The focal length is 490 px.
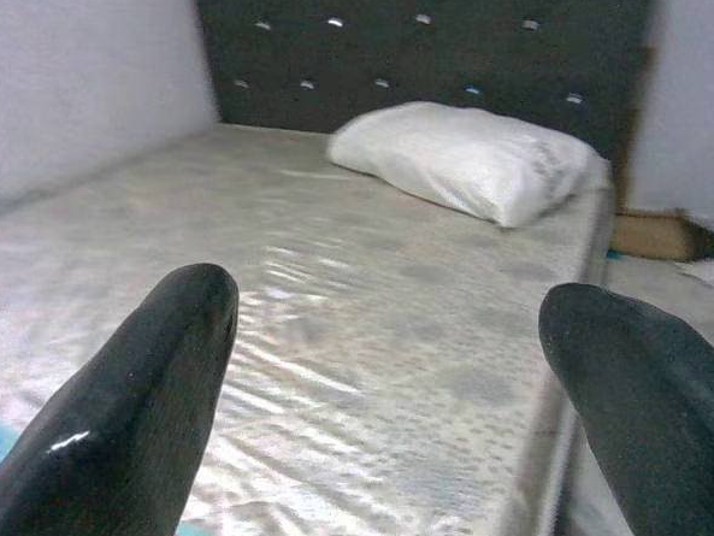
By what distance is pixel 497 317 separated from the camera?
733mm

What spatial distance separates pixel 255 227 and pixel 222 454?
0.571 metres

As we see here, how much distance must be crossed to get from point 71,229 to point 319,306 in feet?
2.136

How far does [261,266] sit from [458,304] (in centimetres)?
35.6

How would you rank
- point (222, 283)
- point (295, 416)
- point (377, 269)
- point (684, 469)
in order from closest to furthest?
1. point (684, 469)
2. point (222, 283)
3. point (295, 416)
4. point (377, 269)

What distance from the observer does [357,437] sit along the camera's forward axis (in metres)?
0.555

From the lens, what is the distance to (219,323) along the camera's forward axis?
9.3cm

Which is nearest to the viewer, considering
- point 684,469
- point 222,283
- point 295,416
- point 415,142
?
point 684,469

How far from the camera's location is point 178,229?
103.6 centimetres

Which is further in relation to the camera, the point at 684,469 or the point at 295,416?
the point at 295,416

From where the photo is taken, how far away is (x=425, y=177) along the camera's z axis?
3.530ft

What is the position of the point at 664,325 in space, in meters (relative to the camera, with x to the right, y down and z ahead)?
(0.046, 0.009, 0.073)

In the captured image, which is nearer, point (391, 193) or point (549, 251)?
point (549, 251)

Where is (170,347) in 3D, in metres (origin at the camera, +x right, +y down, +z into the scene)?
(-0.027, 0.012, 0.072)

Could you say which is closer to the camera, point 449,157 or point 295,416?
point 295,416

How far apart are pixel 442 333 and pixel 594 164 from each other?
61.5cm

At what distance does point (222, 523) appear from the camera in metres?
0.473

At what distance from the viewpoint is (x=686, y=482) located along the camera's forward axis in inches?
2.46

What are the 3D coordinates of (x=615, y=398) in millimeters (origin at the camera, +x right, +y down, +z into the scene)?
(41, 21, 77)

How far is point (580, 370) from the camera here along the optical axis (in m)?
0.088

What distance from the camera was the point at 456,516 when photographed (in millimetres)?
468

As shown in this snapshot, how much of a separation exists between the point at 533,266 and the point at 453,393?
340mm

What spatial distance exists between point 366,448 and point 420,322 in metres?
0.240
